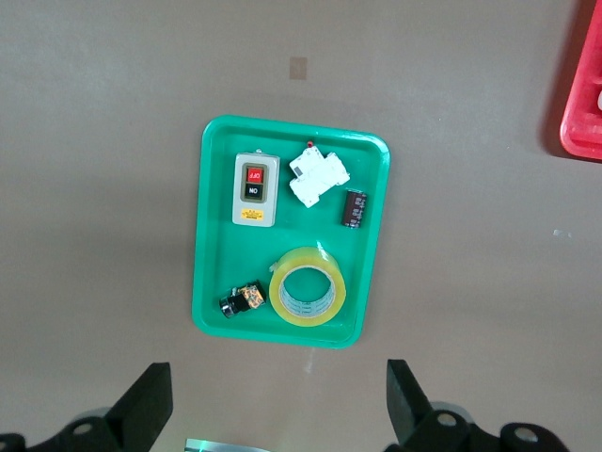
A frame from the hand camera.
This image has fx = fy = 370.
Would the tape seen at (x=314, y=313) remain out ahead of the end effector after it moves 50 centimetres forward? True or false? false
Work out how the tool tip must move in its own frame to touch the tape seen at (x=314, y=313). right: 2.6 centimetres, down: 9.6 centimetres, forward: 37.8 centimetres
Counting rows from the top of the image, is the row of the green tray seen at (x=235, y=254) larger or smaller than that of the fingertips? smaller
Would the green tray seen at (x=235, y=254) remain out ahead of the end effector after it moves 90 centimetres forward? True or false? false
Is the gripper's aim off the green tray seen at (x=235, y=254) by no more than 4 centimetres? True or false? false
